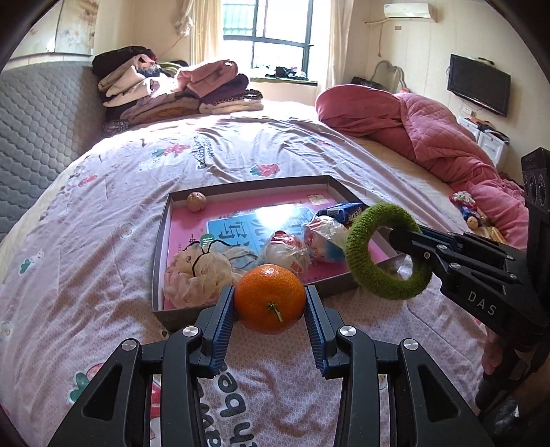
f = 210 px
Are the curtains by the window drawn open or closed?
drawn open
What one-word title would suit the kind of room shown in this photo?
Bedroom
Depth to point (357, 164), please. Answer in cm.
Approx. 52.7 centimeters
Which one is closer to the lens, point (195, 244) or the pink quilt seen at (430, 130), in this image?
Point (195, 244)
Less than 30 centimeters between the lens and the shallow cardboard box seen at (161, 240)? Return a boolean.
True
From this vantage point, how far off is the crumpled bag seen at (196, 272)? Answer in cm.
Approx. 18.2 centimeters
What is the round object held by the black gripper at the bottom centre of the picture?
an orange
